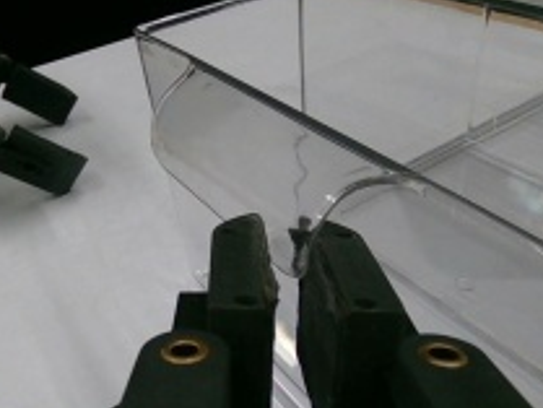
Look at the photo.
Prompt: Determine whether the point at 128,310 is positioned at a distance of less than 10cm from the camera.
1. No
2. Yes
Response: 1

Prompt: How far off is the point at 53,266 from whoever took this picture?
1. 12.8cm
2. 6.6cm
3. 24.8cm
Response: 3

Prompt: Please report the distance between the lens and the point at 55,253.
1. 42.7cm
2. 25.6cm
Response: 2

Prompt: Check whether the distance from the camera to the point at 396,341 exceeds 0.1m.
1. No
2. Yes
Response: 1

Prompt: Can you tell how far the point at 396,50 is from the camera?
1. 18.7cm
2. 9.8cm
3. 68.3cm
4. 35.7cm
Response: 1

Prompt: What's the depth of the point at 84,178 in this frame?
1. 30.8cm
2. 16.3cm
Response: 1

